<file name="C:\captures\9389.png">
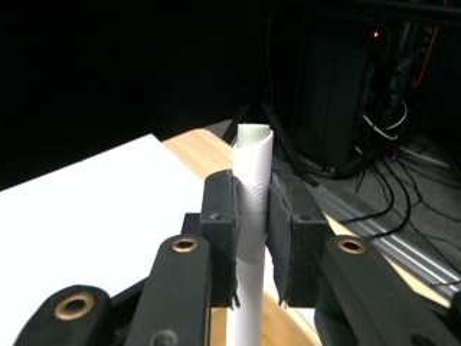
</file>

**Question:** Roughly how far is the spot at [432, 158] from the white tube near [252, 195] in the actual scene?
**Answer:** 167.7 centimetres

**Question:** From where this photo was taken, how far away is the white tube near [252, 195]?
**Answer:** 9.1 centimetres

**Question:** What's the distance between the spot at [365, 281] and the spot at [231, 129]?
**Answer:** 138.7 centimetres

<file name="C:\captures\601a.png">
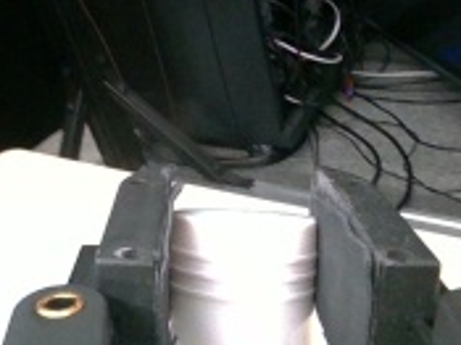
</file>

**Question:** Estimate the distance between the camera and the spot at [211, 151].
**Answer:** 150.9 centimetres

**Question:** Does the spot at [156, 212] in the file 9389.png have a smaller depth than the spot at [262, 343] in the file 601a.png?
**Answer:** No

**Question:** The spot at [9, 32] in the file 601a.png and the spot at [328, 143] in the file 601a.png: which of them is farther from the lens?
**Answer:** The spot at [328, 143] in the file 601a.png

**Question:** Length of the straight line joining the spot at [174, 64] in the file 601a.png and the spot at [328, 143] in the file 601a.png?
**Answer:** 44.4 centimetres

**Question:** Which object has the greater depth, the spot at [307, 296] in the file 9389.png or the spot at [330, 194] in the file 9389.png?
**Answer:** The spot at [330, 194] in the file 9389.png

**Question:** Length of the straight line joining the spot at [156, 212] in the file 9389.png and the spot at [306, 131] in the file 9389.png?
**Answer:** 113.5 centimetres

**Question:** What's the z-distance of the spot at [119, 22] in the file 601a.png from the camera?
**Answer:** 131.3 centimetres

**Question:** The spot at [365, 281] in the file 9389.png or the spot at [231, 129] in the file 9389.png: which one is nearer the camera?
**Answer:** The spot at [365, 281] in the file 9389.png

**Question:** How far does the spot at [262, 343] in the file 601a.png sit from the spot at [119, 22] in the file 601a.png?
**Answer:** 131.1 centimetres

